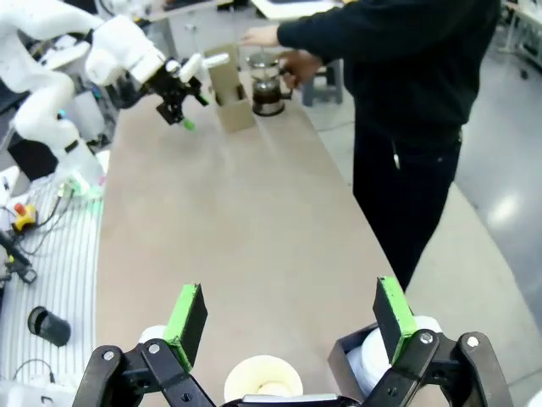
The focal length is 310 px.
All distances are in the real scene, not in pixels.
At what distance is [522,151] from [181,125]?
8.791ft

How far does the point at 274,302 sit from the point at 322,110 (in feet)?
7.268

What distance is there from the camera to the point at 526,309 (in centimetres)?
119.8

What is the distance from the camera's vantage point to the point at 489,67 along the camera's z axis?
9.719 ft

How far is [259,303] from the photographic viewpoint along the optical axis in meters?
0.543

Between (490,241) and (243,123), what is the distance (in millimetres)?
1579

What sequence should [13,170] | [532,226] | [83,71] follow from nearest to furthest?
[13,170], [532,226], [83,71]

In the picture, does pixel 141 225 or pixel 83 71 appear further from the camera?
pixel 83 71

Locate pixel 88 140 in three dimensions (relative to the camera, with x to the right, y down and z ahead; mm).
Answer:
(-1537, -591, 2236)

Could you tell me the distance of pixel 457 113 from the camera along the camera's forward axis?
0.499m

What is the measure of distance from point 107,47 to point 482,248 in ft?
6.322

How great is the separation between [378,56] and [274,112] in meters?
0.480

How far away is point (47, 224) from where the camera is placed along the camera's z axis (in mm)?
883

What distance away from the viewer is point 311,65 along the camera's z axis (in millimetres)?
778

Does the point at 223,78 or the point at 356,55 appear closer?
the point at 356,55

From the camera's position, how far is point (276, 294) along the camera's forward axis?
0.551 meters

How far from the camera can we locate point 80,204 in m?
0.925

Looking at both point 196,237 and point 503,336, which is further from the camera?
point 503,336

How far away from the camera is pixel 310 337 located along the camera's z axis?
496mm

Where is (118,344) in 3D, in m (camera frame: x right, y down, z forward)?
(-0.290, 0.254, 0.500)

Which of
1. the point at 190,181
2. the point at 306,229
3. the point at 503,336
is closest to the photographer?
the point at 306,229

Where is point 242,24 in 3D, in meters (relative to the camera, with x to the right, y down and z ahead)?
(-0.419, -2.717, 3.927)

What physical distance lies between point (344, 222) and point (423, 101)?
11.56 inches
